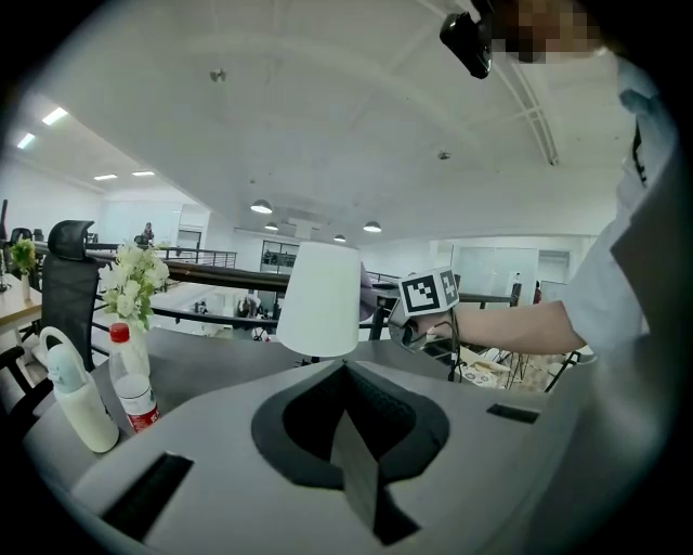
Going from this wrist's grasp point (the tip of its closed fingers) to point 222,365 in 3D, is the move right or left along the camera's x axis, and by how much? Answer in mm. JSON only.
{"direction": "left", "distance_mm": 381}

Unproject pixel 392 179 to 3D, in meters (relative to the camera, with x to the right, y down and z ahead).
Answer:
(1.121, -2.371, 3.535)

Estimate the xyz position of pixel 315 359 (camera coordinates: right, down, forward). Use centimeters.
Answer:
(-6.1, 16.4, 30.1)

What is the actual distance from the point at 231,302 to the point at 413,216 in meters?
6.609

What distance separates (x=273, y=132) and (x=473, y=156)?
12.516ft

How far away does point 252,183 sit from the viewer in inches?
148.32

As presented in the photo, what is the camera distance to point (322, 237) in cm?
696.5

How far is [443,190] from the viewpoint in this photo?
3.287 m

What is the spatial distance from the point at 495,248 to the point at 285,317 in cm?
563.2

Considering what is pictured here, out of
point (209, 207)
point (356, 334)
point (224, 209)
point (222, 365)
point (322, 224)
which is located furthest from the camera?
point (322, 224)

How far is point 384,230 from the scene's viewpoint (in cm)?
517.5

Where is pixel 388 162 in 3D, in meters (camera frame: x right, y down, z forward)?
(0.894, -2.458, 3.006)

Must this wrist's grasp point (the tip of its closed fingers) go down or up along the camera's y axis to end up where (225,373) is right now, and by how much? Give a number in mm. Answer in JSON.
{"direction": "down", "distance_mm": 221}

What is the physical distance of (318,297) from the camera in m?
0.244

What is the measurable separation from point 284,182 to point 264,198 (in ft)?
3.886

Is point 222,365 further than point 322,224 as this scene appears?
No

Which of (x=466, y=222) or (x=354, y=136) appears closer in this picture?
(x=354, y=136)

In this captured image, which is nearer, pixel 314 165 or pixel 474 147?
pixel 474 147

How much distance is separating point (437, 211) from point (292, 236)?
18.435 ft

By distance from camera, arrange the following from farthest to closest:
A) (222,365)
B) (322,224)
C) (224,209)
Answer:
(322,224) > (224,209) > (222,365)

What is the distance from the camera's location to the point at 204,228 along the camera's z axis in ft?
12.420

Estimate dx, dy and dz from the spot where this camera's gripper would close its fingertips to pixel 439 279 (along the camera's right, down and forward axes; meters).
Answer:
(0.130, -0.050, 0.113)

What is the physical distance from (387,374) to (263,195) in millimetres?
5685

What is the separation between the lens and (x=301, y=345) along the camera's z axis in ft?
0.764

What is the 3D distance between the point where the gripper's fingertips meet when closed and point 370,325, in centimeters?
83.9

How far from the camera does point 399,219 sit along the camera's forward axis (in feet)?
15.041

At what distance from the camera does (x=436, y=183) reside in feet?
10.942
